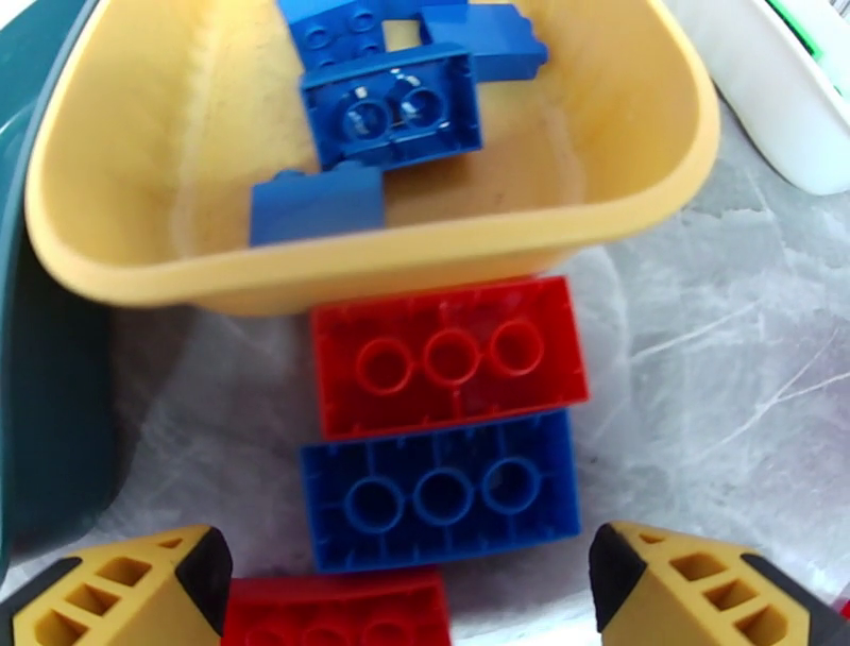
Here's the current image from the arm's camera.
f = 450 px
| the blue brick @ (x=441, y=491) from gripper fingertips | 16 mm. |
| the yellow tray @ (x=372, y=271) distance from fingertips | 63 mm. |
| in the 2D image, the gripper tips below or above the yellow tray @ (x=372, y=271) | Below. |
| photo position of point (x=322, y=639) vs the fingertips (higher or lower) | Lower. |
